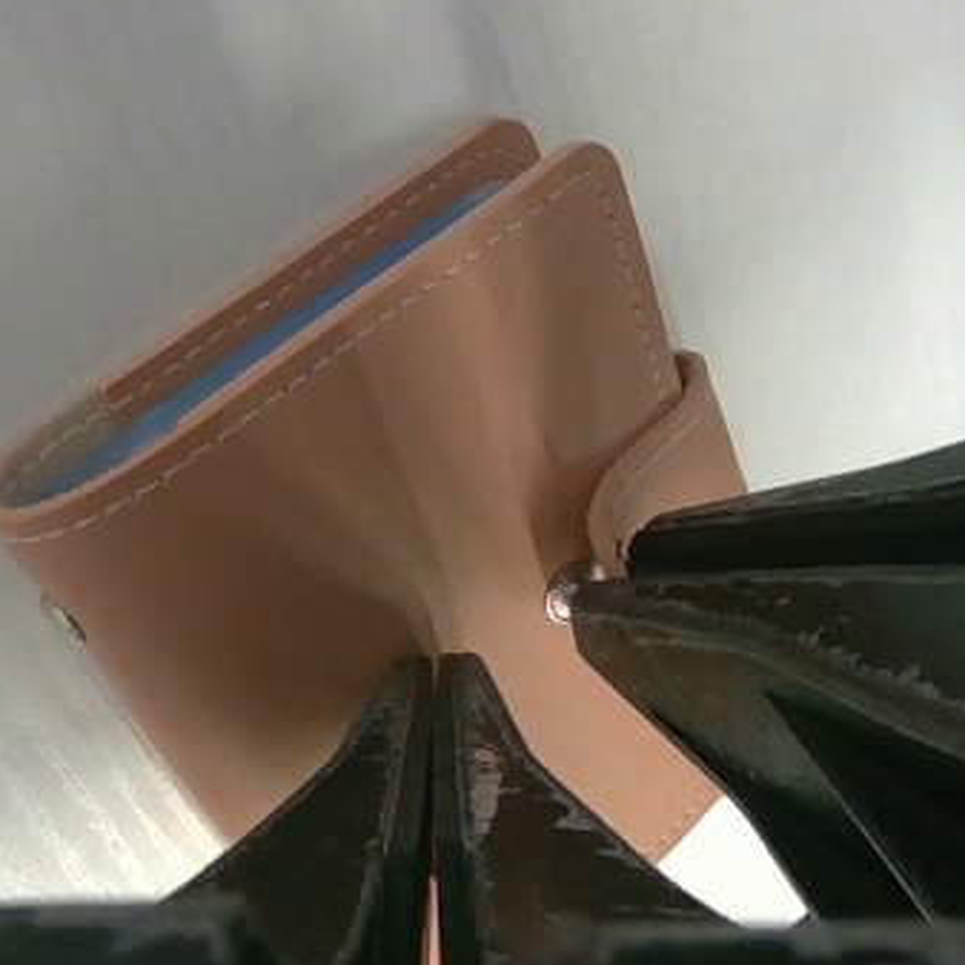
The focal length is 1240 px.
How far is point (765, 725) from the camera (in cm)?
11.5
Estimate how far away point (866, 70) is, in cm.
17.5
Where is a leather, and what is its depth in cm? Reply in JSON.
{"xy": [451, 445], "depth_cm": 13.7}
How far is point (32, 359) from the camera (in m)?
0.124
